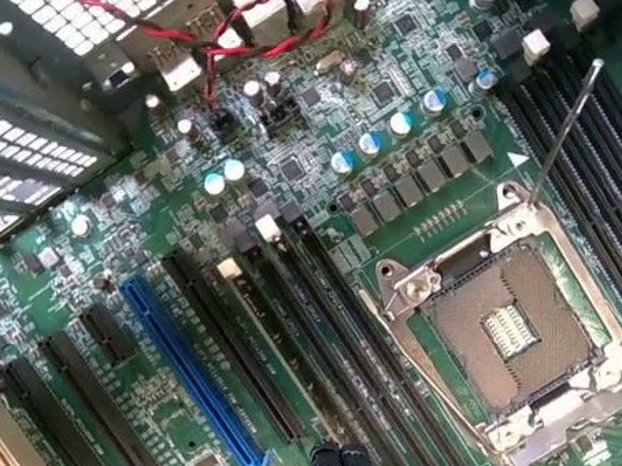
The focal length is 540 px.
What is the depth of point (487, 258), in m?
0.212
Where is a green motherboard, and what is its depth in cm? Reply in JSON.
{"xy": [66, 246], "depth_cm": 22.0}
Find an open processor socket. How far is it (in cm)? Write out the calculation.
Pixel: (515, 330)
Edges: (454, 246), (574, 435)
Size in the image = √((574 - 454)² + (435 - 246)²) = 224 px
Physical size ≈ 8.9 cm
Distance = focal length · physical size / size in the image = 540 · 8.9 / 224 = 21.5 cm
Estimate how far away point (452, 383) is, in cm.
21.9
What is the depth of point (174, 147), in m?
0.214
